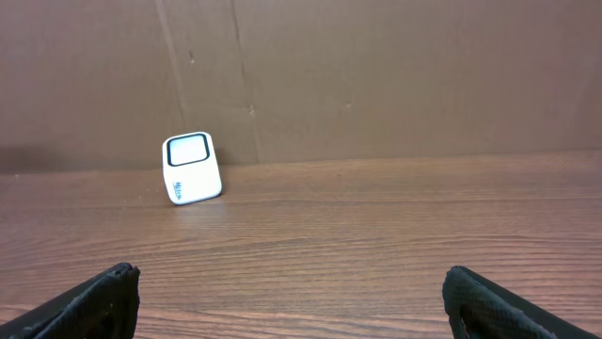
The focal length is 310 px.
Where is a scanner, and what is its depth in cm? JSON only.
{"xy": [193, 169], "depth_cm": 51.4}
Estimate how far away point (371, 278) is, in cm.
33.5
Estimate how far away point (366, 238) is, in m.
0.396
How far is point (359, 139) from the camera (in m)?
0.608
